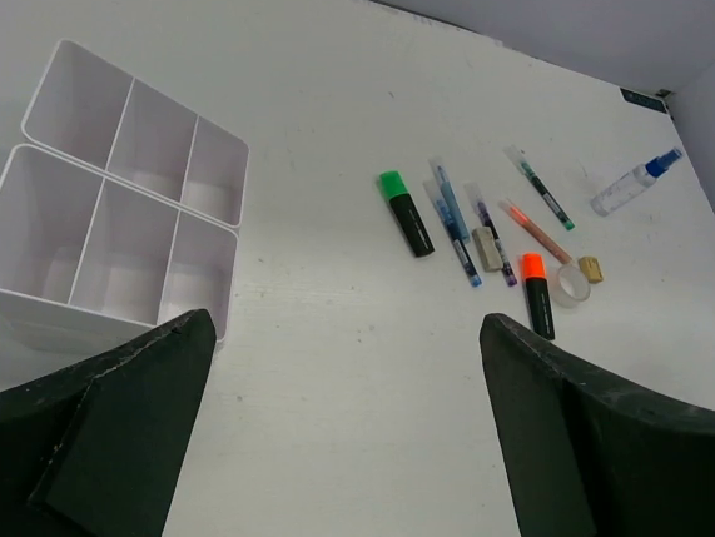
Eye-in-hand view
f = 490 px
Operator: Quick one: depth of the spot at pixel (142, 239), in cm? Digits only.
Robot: 40.0
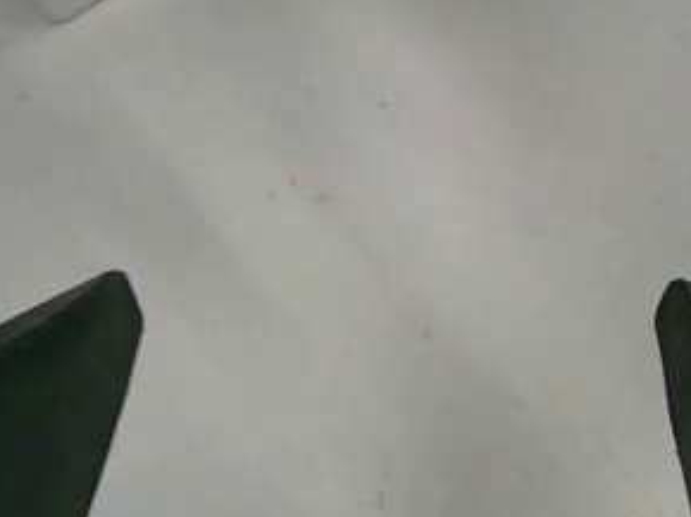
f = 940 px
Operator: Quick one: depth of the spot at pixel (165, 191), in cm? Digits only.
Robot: 36.9
